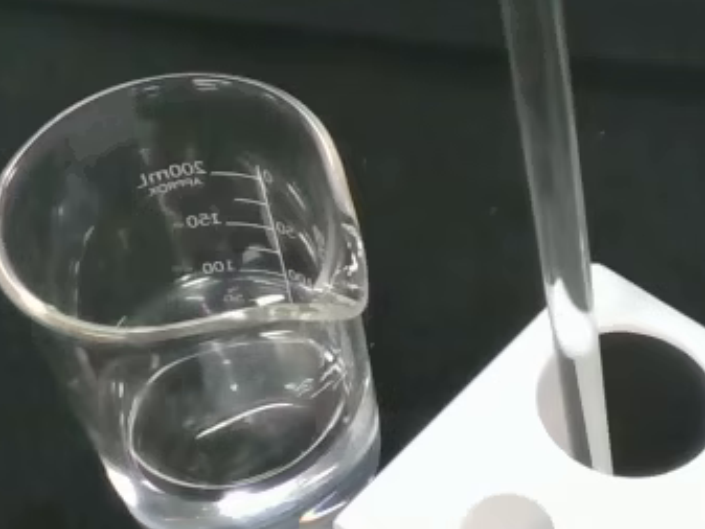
What's the camera's distance to the surface at <603, 226>?
0.353 m
Estimate, in the real 3D scene, the distance from the surface at <603, 226> to the surface at <542, 354>.
0.138 m
Compute the depth of the surface at <166, 287> in camera coordinates.
0.298 m
Checking: how far is the surface at <17, 212> from my camera right now?
0.249 m
Where along the depth axis is the surface at <478, 162>, counting from the camera?
0.372 m
How far back from the lens is the surface at <576, 285>?
0.207 m
How far off is the surface at <542, 354> from whoever took this picture?
0.222 m
Need depth of the surface at <44, 176> from the camera.
0.257 m
